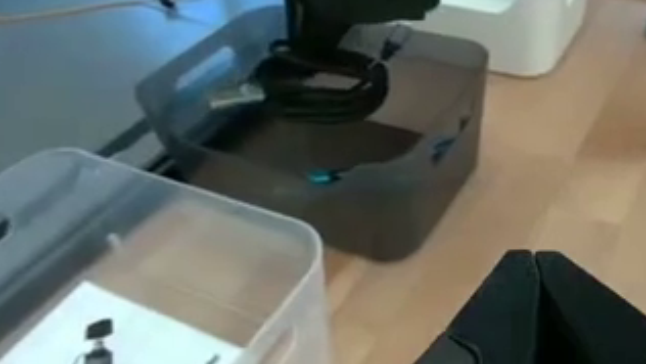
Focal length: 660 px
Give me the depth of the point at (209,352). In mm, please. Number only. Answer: 343
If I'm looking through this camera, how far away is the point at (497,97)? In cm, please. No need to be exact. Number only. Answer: 51
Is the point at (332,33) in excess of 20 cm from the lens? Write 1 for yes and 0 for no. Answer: 1
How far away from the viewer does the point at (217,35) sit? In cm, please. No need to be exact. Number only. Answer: 48
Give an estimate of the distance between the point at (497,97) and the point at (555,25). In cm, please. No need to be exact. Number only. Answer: 7
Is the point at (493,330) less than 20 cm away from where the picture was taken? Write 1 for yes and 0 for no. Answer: 1
